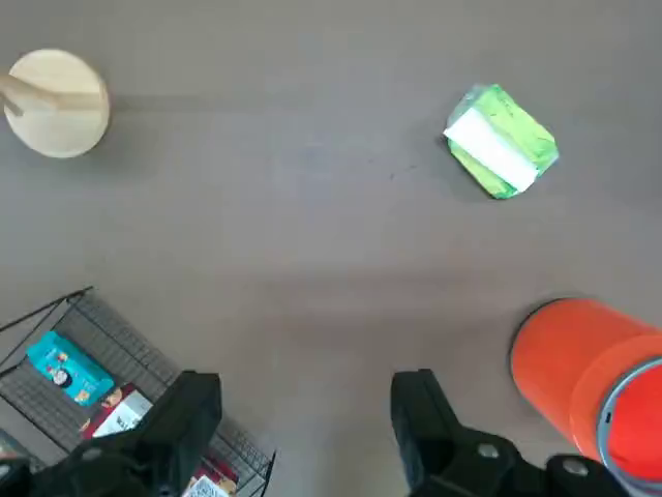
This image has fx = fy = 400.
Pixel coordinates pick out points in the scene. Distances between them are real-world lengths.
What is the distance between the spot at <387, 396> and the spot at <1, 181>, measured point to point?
Approx. 67.5 cm.

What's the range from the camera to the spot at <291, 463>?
Approx. 65.1 cm.

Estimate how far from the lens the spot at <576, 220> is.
Approx. 59.0 cm.

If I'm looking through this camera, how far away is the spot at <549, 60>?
Approx. 56.2 cm.

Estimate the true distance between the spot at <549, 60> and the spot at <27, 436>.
Approx. 98.9 cm.

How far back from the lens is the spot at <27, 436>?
Approx. 64.5 cm.

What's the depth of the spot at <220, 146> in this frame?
Approx. 58.6 cm.

